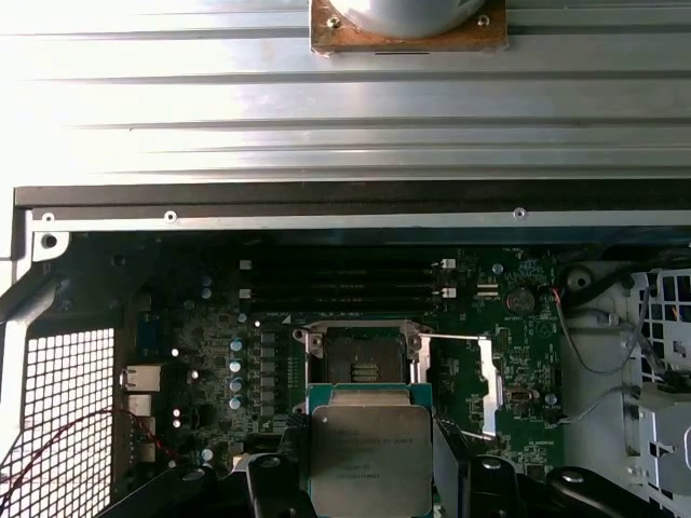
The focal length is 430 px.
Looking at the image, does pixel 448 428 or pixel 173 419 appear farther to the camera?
pixel 173 419

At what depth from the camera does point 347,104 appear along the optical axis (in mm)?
344

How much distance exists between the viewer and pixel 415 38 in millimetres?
337

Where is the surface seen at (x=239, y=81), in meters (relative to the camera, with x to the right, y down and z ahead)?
(-0.087, -0.149, 0.346)

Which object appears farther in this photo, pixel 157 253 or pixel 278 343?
pixel 278 343

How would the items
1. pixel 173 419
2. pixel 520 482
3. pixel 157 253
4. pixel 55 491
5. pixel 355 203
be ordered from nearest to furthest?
pixel 520 482 < pixel 355 203 < pixel 55 491 < pixel 157 253 < pixel 173 419

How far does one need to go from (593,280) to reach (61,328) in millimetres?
359

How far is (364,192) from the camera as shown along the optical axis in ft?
0.548

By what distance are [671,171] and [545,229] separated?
0.805 feet

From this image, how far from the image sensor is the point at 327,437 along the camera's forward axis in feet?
0.493

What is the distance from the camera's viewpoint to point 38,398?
0.687ft

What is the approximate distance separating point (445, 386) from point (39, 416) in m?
0.245

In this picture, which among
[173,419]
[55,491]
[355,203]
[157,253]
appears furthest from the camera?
[173,419]

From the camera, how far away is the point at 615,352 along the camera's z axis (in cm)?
32.3

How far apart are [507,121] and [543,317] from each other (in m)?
0.157

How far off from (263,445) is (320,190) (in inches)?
8.44

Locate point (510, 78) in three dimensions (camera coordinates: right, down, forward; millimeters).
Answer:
(133, -151, 343)

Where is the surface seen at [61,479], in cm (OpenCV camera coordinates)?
(-15.4, 11.6, 22.8)

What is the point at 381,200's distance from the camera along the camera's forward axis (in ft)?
0.549

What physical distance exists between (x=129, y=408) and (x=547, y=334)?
29.8 centimetres

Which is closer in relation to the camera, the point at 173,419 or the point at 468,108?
the point at 173,419

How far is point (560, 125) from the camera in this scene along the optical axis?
0.340 meters

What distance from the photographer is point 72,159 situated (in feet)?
1.121
